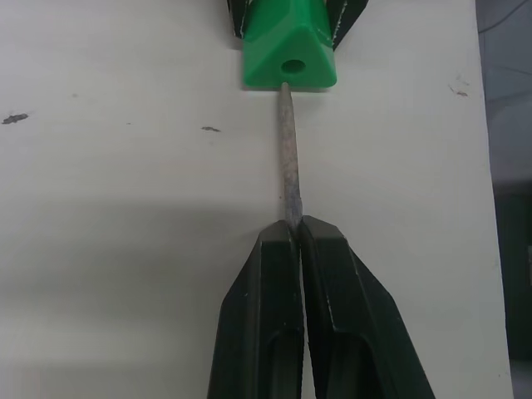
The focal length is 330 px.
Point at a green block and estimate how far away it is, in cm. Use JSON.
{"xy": [287, 37], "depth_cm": 9.8}
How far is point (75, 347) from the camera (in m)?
0.093
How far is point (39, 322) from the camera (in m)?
0.094
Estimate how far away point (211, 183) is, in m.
0.108
